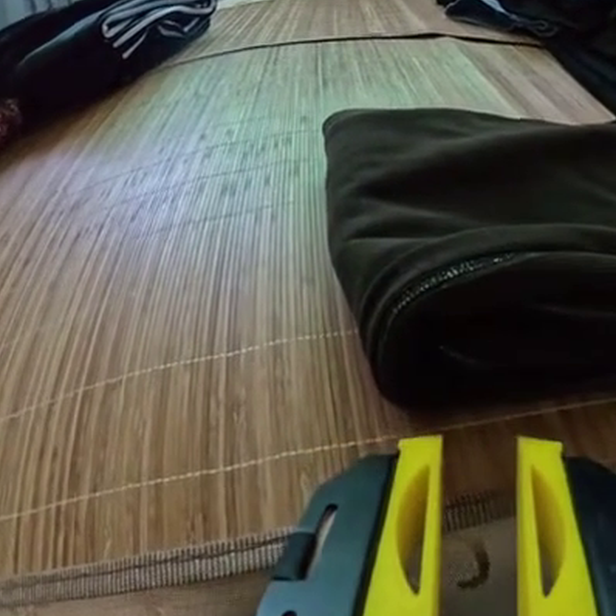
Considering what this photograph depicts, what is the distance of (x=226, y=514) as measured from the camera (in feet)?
0.643

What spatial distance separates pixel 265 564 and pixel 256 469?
0.154 feet

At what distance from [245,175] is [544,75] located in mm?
491

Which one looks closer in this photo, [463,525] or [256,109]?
[463,525]

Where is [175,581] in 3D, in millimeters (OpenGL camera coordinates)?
(-71, -116, -179)

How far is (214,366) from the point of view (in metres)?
0.261

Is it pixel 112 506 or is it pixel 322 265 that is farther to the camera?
pixel 322 265

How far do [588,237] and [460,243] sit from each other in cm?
6.8

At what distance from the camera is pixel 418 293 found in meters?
0.180

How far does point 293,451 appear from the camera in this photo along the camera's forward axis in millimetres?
212

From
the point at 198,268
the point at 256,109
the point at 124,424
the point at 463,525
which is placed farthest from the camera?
the point at 256,109

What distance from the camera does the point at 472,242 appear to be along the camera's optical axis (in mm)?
191

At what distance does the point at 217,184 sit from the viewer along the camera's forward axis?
413 millimetres

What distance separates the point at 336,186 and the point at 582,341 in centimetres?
18.7

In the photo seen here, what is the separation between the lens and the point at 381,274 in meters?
0.199

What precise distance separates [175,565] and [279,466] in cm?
6.9

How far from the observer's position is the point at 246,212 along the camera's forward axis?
1.211 feet

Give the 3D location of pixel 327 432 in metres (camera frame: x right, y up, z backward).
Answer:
(0.008, -0.061, -0.216)

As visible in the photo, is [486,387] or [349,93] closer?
[486,387]

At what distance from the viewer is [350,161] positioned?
0.312m

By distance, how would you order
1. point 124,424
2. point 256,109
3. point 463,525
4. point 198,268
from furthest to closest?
point 256,109, point 198,268, point 124,424, point 463,525

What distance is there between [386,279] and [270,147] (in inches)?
12.02

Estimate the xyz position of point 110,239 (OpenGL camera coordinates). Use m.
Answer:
(-0.175, 0.068, -0.390)
